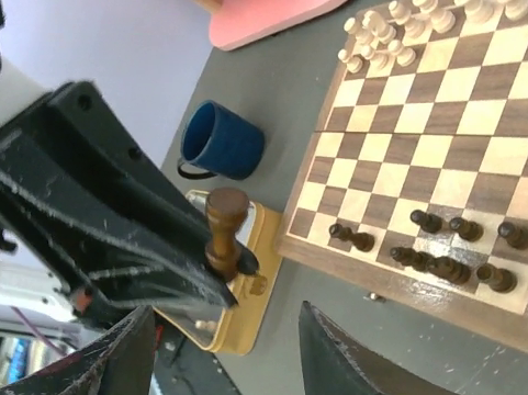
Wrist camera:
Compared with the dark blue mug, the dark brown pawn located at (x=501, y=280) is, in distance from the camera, closer.
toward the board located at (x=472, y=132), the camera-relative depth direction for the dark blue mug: closer
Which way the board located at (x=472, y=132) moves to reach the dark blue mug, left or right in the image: left.
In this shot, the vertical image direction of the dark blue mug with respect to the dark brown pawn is up.
